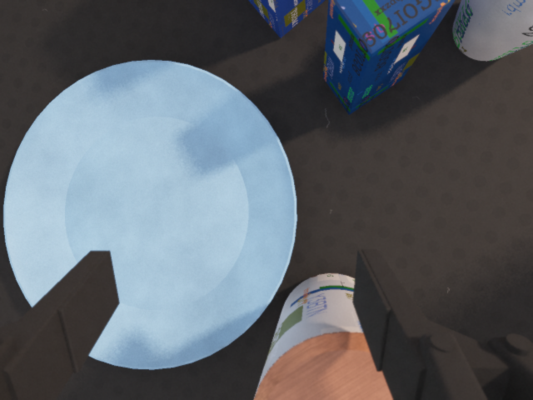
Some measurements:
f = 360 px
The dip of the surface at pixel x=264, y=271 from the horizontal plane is 28°.
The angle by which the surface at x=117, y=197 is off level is 0°.
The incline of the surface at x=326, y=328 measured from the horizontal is 90°.
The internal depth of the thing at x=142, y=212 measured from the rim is 0.7 inches.
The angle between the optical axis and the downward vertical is 8°.
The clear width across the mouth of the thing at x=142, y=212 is 7.6 inches.
